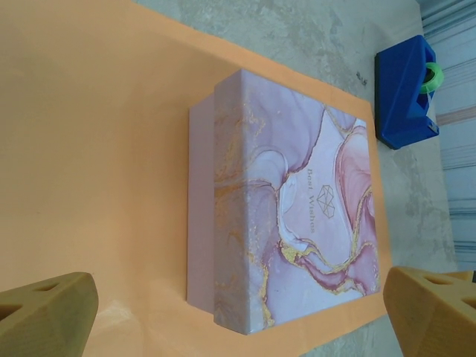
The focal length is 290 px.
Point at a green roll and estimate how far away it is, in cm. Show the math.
Position in the image: (433, 77)
Edges: (430, 92), (436, 63)
Size in the image = √((436 - 430)² + (92 - 63)²) = 30 px
Physical size ≈ 4.2 cm
Distance = focal length · physical size / size in the image = 290 · 4.2 / 30 = 40.6 cm
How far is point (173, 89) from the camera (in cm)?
22.3
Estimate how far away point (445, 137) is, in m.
0.680
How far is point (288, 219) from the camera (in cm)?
18.3
